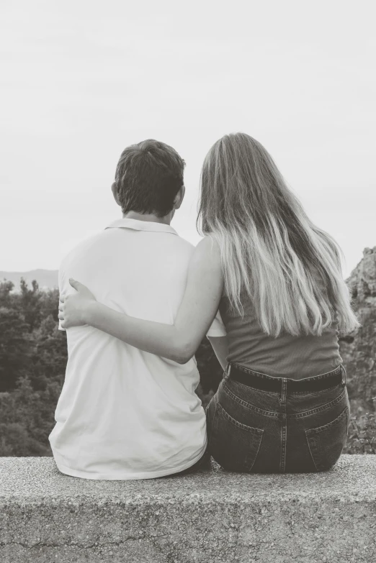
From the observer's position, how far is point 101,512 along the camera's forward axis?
2.45 metres

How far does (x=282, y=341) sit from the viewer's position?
2.70 m

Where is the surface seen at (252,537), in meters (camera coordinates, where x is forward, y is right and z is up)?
(2.47, 0.23, -0.93)

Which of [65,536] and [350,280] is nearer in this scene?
[65,536]

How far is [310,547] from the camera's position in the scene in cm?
246

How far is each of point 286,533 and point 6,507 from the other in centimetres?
102

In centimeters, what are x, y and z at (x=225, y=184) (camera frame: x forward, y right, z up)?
(284, 16, 41)

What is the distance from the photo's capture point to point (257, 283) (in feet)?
8.77

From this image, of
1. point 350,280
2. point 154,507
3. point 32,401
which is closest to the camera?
point 154,507

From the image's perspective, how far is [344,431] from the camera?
279 centimetres

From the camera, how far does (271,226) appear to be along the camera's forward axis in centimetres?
276

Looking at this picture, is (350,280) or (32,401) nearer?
(350,280)

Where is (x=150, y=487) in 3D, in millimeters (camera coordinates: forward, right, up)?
(2570, -140, -781)

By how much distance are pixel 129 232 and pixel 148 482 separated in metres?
0.99

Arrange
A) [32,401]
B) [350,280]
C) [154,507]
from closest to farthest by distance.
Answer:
[154,507], [350,280], [32,401]

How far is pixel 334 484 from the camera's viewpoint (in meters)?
2.60

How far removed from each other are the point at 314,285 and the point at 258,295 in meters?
0.23

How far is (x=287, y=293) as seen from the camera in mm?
2652

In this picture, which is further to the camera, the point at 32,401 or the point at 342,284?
the point at 32,401

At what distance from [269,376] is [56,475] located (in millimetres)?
963

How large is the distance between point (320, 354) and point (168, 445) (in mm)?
709

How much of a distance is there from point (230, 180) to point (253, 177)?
0.32 ft

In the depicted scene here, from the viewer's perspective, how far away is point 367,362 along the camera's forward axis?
6.86 metres
